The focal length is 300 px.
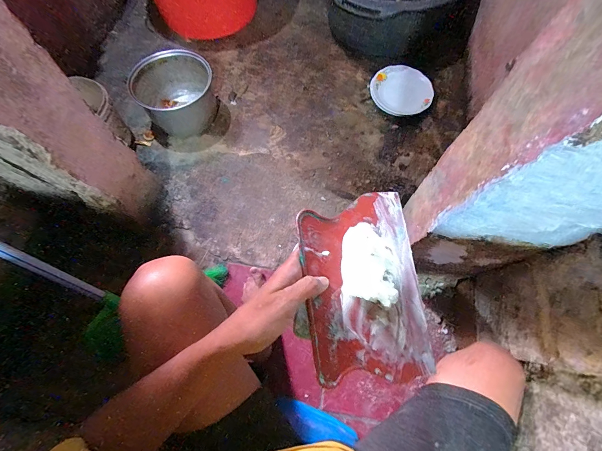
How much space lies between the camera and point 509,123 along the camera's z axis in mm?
331

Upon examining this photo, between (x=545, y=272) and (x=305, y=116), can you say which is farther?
(x=305, y=116)

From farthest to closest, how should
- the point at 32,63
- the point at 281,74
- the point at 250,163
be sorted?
the point at 281,74, the point at 250,163, the point at 32,63

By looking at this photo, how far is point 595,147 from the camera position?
9.64 inches

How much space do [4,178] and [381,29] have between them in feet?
3.911

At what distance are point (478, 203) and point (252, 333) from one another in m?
0.324

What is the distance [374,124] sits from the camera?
102.4 centimetres

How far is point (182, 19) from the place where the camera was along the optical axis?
46.79 inches

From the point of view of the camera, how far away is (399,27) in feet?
3.505

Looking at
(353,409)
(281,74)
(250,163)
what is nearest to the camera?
(353,409)

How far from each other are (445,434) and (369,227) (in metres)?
0.368

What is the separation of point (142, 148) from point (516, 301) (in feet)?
3.471

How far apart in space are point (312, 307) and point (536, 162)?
25.9 cm

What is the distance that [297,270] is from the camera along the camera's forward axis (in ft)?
0.977

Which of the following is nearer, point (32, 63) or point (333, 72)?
point (32, 63)

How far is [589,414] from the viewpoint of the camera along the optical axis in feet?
1.405

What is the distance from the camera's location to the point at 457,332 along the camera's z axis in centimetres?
74.5

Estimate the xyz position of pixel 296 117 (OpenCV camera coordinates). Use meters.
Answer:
(-0.014, -0.373, 1.023)

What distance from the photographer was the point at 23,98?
17.11 inches

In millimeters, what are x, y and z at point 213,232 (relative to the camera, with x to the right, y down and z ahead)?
(-245, 20, 832)

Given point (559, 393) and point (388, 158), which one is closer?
point (559, 393)

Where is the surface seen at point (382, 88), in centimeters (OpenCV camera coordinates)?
(28.9, -48.2, 104.5)

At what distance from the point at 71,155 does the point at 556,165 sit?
0.711 meters
